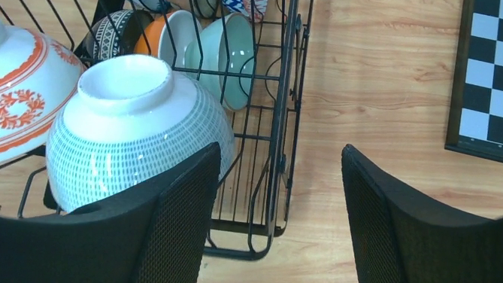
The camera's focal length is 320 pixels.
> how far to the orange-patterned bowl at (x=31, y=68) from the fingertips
Approximately 17.0 centimetres
